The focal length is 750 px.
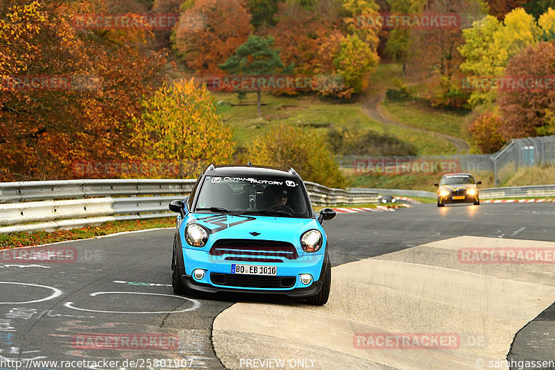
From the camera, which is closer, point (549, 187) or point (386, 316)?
point (386, 316)

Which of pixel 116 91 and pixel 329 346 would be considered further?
pixel 116 91

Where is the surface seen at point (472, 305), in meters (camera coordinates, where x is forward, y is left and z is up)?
(9.80, -2.56, -1.58)

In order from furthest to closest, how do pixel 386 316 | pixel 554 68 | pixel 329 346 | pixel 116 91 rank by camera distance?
pixel 554 68 → pixel 116 91 → pixel 386 316 → pixel 329 346

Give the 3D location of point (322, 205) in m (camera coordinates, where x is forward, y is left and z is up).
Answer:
(36.25, -2.17, -0.98)

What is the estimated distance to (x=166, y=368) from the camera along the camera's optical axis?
534 cm

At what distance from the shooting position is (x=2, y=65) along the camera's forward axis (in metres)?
23.9

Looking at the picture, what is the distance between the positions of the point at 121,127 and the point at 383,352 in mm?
27842

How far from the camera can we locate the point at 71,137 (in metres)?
29.9

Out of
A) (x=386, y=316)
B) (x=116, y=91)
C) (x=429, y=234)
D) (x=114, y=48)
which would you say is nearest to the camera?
(x=386, y=316)

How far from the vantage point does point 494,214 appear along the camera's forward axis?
2655cm

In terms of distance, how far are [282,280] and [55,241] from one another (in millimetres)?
7316

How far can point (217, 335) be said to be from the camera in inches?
257

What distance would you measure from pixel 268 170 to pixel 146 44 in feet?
119

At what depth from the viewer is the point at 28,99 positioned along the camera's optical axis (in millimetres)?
25266

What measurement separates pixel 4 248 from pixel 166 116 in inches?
788

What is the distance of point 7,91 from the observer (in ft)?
84.8

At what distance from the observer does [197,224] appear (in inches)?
339

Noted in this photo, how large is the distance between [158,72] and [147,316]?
108ft

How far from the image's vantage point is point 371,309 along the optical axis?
8828 mm

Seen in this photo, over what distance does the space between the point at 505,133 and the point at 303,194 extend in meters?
61.6

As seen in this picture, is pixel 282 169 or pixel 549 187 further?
pixel 549 187

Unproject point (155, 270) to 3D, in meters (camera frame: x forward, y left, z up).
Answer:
(10.74, 1.76, -1.23)
